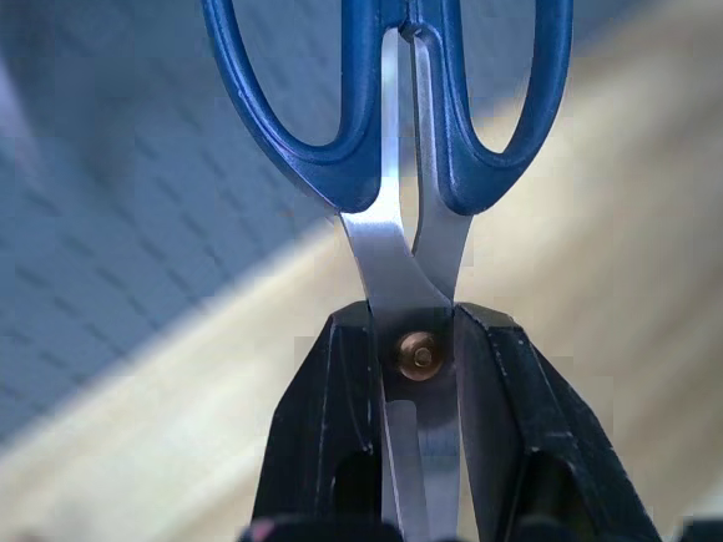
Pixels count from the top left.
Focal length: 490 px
I need to know: is pixel (576, 226) over 730 millimeters from the camera? Answer: Nope
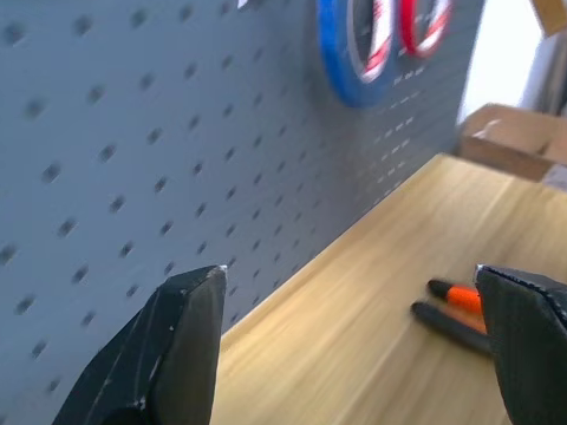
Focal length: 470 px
I need to know: is pixel (376, 229) over 200 millimeters from the camera? Answer: Yep
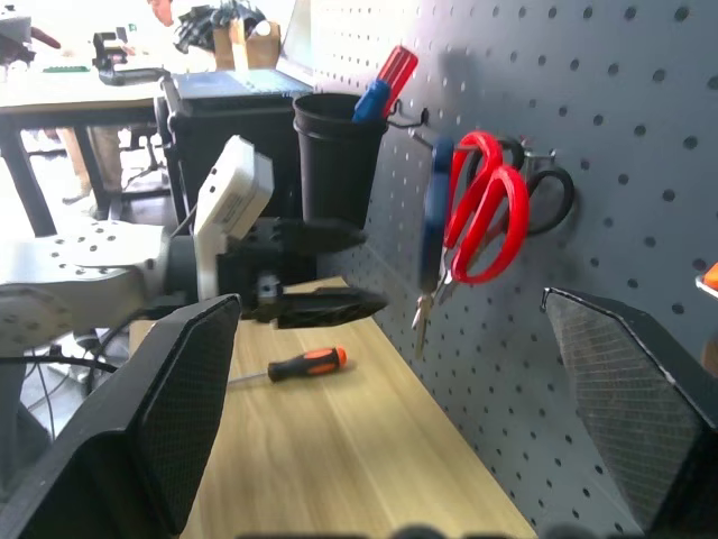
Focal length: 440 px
I need to know: is pixel (560, 182) over 130 millimeters from the camera? Answer: Yep
